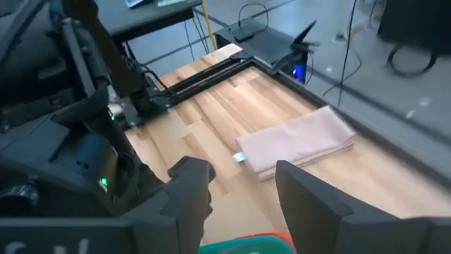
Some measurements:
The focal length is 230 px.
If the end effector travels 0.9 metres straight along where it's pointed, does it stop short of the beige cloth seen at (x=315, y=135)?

no

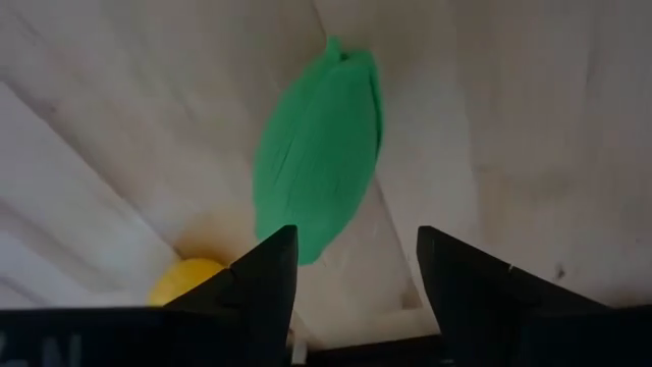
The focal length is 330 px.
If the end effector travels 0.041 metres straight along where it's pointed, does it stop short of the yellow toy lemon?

yes

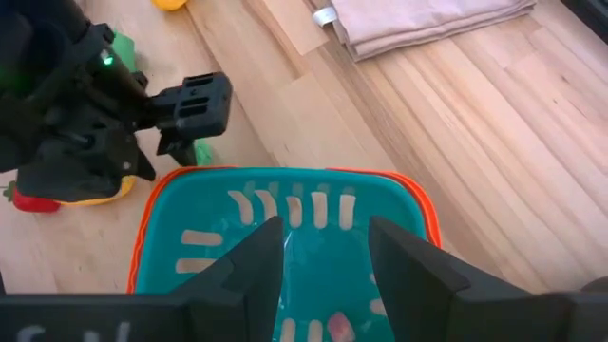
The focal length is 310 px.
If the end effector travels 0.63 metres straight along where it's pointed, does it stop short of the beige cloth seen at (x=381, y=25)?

no

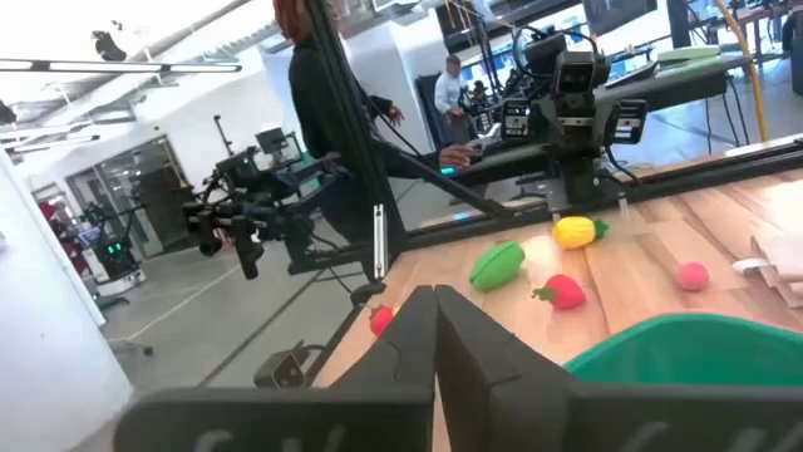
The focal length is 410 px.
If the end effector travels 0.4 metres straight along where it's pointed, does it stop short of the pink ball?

no

